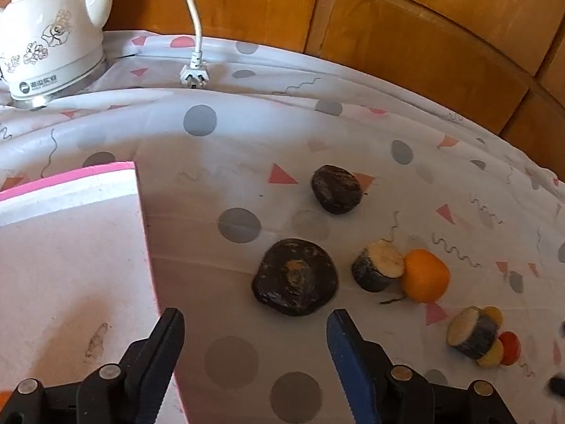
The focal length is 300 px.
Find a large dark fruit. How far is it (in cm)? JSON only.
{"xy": [295, 279], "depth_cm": 16.5}
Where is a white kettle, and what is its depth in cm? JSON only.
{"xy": [49, 27], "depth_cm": 20.6}
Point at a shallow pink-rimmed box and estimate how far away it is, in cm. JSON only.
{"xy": [39, 277], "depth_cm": 15.7}
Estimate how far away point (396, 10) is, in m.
0.276
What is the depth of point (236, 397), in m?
0.142
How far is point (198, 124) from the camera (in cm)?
25.3
